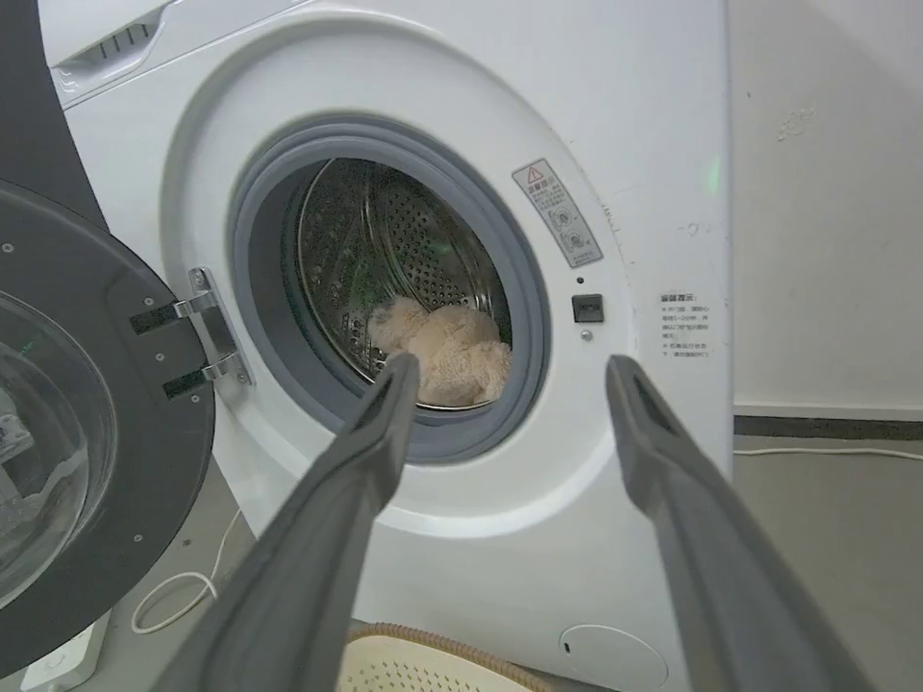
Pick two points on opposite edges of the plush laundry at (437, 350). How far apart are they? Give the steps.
Real span ≈ 12.0 cm
Edge pixels: (432, 405), (443, 305)
Apparent span = √((443 - 432)² + (405 - 305)²) = 101 px
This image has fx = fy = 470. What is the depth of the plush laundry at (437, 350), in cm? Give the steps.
Distance = focal length · real span / apparent span = 470 · 12.0 / 101 = 55.8 cm
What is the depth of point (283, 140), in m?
0.39
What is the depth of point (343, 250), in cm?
54.6
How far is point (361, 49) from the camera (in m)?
0.34
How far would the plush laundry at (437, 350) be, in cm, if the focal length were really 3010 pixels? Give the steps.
Distance = focal length · real span / apparent span = 3010 · 12.0 / 101 = 357.6 cm
